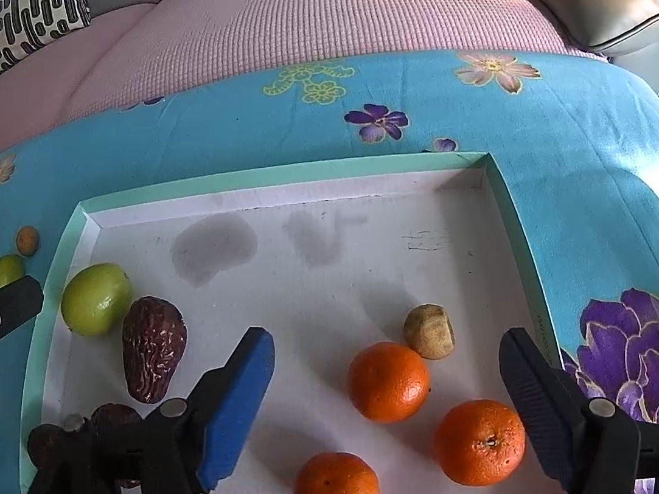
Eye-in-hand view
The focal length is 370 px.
If this shot were printed on clear film and looked at from the back, would the small tan fruit near (428,332) appear on the left or right of the wrinkled dark date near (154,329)?
[1] left
[2] right
Answer: 1
From the camera's view, which side of the wrinkled dark date should you push, left or right, to slide it away from the small tan fruit near (428,332)?
[1] left
[2] right
Answer: 2
Suppose a robot must pull the green fruit near (97,299), not push it, so it ends up further off-centre in the image. Which side of the green fruit near (97,299) should the gripper hold, right or left?
[1] right
[2] left
Answer: 2
